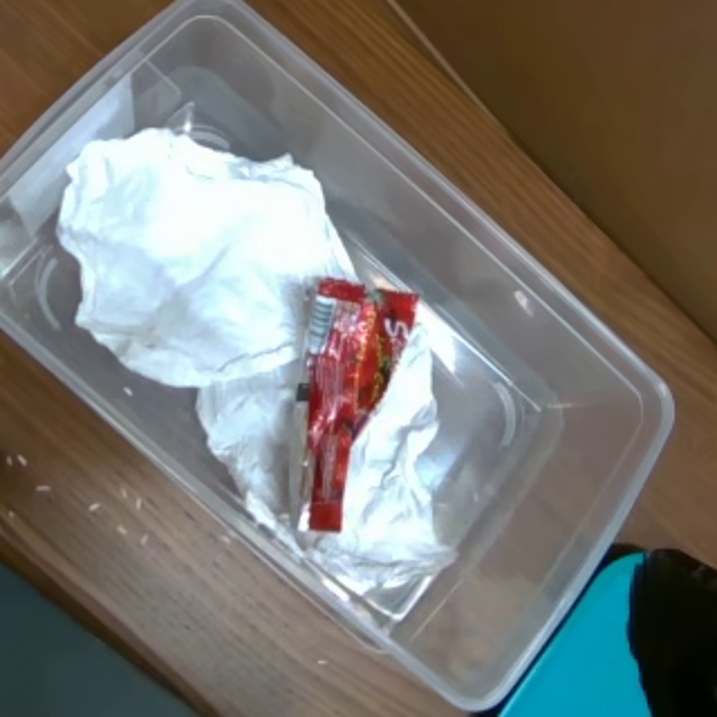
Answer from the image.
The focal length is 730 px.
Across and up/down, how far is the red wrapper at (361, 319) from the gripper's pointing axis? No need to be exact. The gripper should go 4 cm to the right and 10 cm down.
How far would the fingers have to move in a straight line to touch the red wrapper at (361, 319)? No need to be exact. Estimated at 31 cm.
